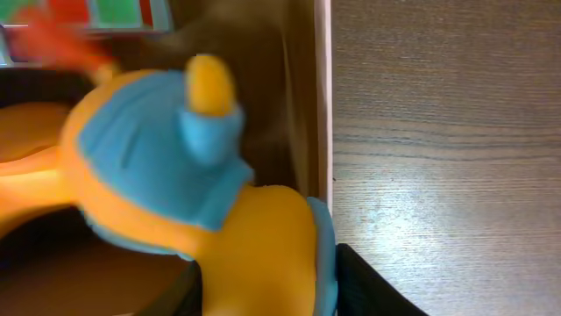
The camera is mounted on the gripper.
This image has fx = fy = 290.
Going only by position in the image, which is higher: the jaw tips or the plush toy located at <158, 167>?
the plush toy located at <158, 167>
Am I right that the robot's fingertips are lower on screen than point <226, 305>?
no
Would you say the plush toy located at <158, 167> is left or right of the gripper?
left
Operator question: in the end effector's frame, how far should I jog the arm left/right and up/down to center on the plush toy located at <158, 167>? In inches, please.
left by 1.5, then up by 1.2
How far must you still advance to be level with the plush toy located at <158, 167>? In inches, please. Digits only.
0.3
